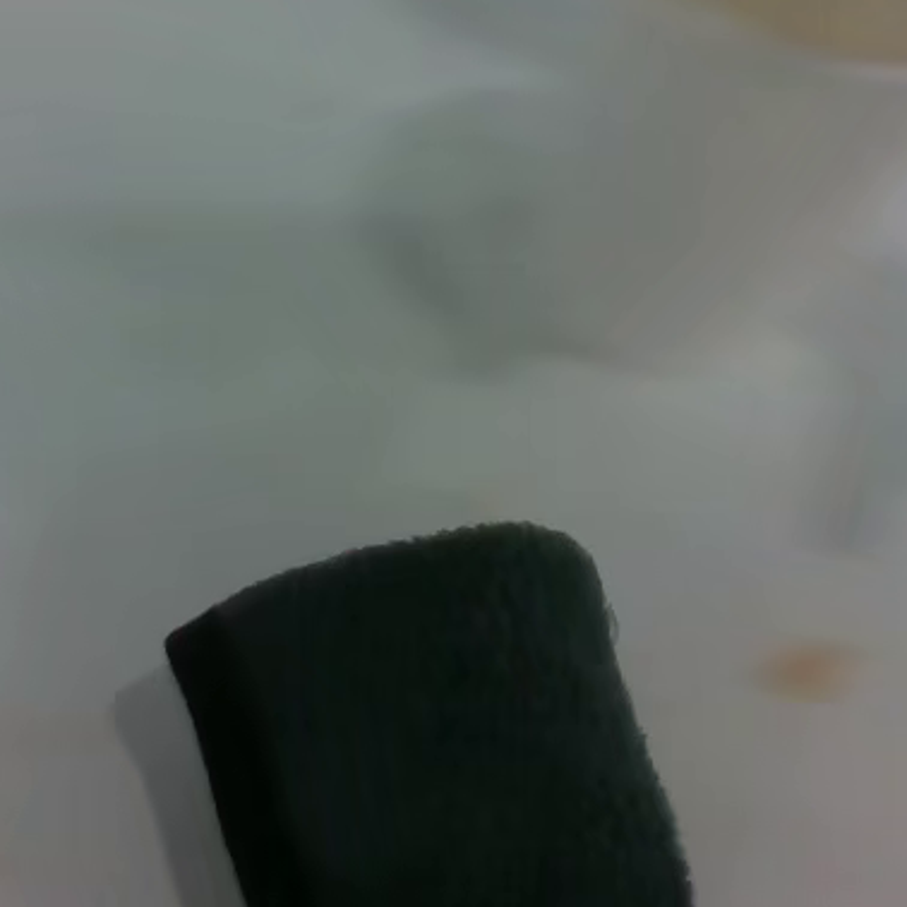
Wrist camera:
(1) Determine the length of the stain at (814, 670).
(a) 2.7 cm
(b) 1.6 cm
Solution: b
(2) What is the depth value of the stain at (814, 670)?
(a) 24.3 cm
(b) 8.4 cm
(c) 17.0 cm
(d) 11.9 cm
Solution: a
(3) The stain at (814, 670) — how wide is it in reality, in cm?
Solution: 1.0 cm
